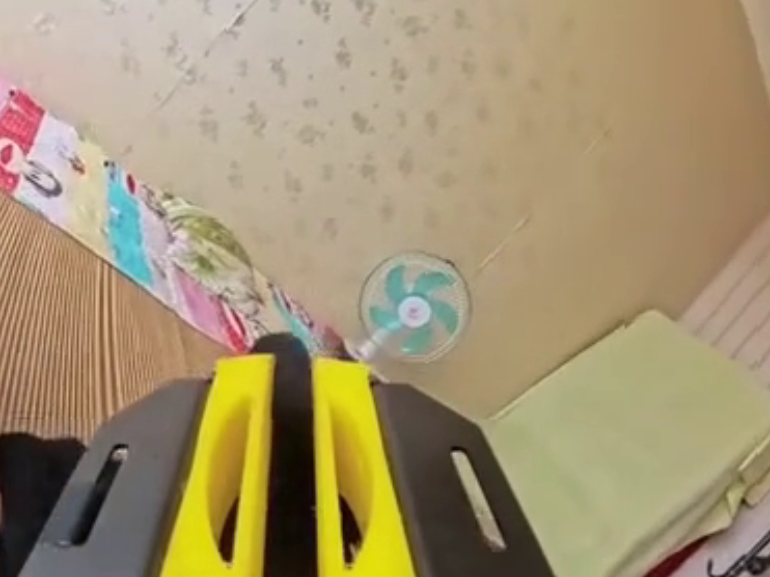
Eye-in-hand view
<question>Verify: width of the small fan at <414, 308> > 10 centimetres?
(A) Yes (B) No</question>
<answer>A</answer>
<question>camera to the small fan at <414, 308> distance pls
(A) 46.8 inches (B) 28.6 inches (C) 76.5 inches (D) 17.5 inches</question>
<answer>C</answer>
